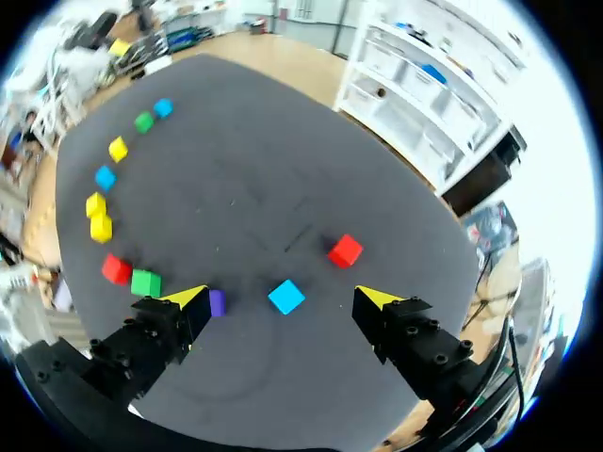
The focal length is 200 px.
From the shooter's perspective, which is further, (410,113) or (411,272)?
(410,113)

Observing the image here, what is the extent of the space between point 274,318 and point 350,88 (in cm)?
167.0

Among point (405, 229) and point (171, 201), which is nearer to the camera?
point (171, 201)

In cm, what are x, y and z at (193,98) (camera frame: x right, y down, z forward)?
(-23.7, -30.2, 38.8)

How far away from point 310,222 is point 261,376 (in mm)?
222

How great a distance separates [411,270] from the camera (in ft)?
0.895

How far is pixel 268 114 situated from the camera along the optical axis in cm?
37.8

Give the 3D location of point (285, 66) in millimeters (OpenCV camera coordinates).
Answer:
(-33, -1831, 1863)

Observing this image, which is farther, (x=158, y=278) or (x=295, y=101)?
(x=295, y=101)

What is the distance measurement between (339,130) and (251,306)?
368mm

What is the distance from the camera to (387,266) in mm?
270

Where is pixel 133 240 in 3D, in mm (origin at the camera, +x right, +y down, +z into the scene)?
(-235, 32, 233)

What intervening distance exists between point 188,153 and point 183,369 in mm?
344

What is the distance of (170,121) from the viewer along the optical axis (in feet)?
1.135

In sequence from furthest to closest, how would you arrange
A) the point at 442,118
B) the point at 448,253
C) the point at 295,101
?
the point at 442,118, the point at 295,101, the point at 448,253

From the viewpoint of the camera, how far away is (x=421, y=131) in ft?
4.724

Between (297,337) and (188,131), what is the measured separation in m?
0.404

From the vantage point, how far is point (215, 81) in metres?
0.429

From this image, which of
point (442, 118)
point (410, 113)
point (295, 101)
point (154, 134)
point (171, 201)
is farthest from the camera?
point (410, 113)

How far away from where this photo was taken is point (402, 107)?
1433mm

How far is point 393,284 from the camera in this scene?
10.21 inches

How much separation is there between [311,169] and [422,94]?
1256 millimetres

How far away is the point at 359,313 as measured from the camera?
9.6 cm
